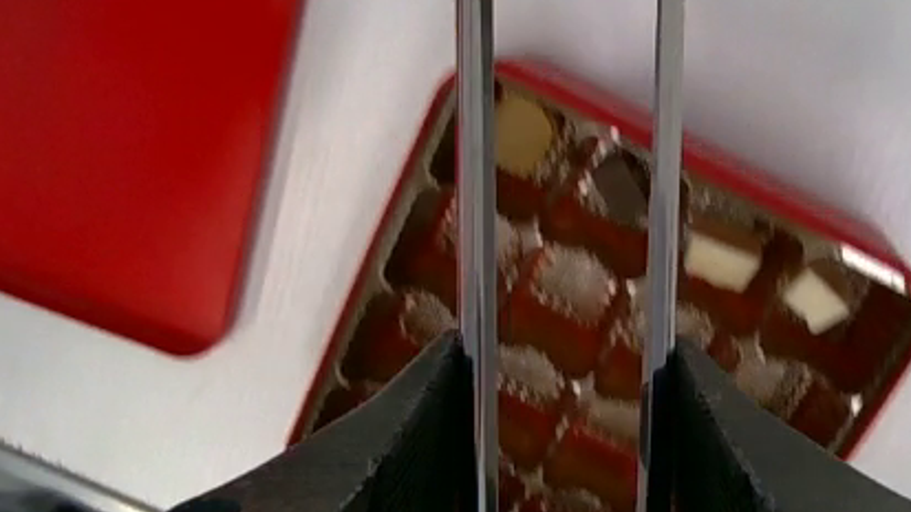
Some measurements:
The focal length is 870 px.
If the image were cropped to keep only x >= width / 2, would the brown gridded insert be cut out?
No

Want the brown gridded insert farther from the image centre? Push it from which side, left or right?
Left

